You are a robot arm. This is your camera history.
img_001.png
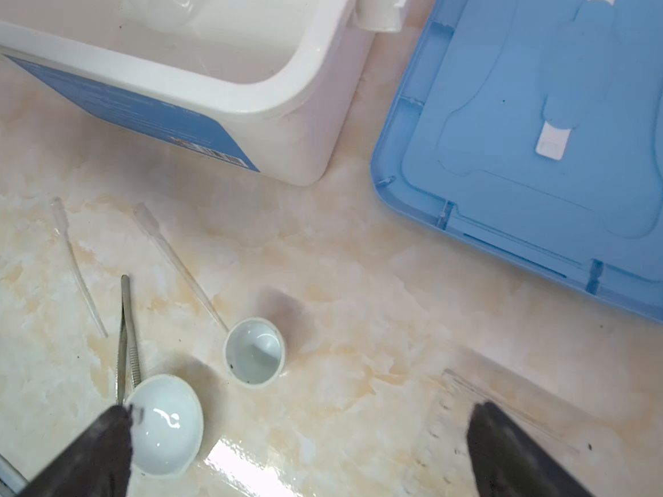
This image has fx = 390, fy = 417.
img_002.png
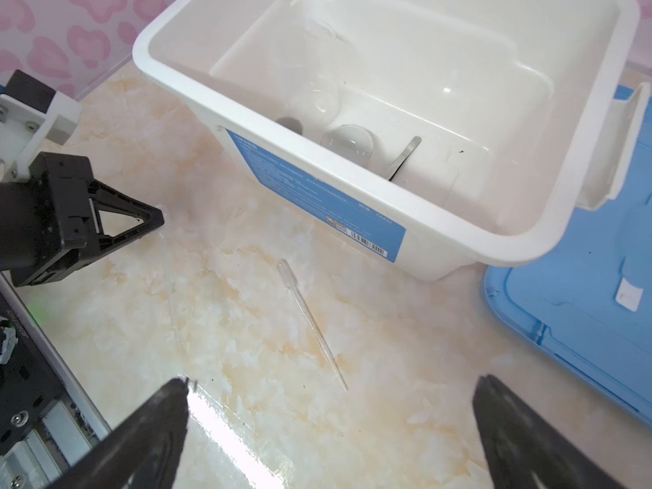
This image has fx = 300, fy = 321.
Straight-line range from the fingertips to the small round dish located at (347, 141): 12.3 in.
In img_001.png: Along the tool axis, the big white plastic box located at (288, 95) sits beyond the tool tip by 3.9 in.
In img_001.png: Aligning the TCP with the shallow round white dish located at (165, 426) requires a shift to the left.
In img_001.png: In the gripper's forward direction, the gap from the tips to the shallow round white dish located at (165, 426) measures 5.2 in.
